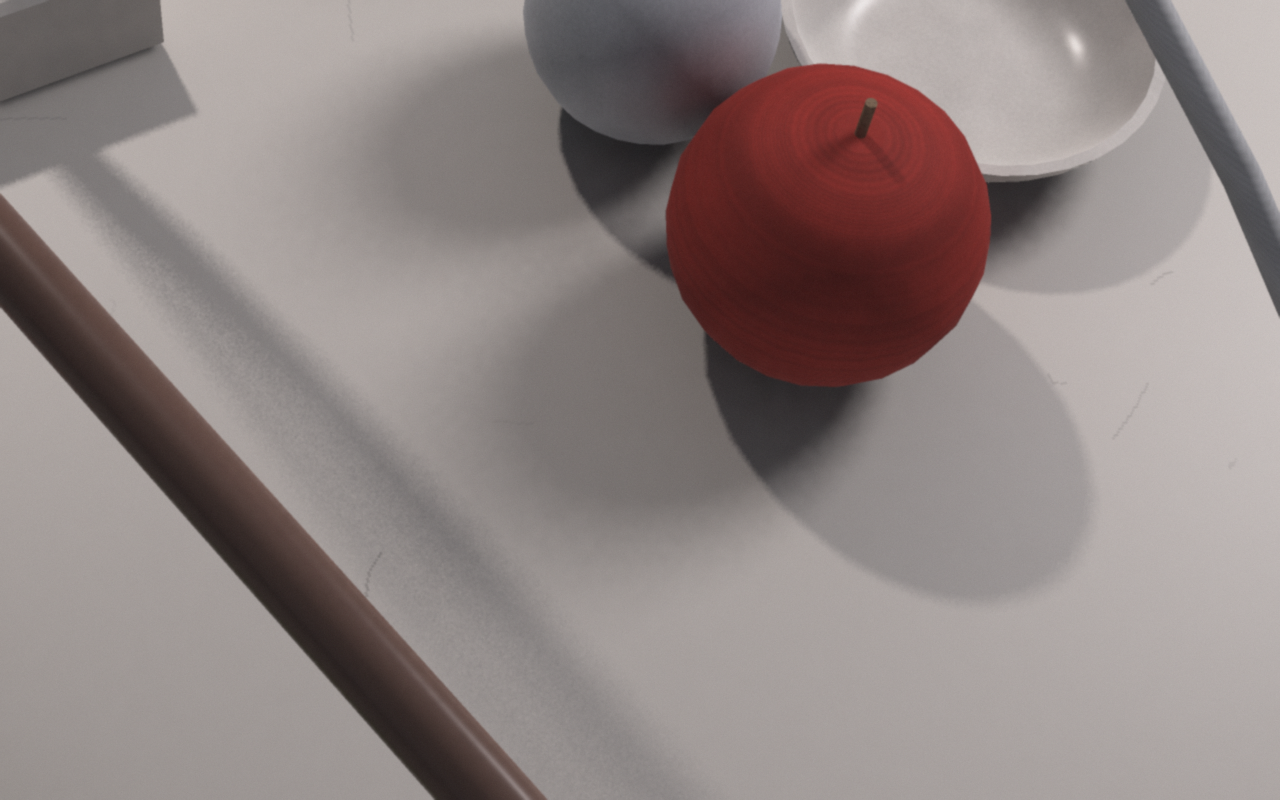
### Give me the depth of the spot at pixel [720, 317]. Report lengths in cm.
44.7

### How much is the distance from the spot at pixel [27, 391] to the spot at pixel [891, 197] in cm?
18.9

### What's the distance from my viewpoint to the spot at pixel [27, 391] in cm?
45.1

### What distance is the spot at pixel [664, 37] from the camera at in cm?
46.2

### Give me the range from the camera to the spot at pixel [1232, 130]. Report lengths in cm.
21.6

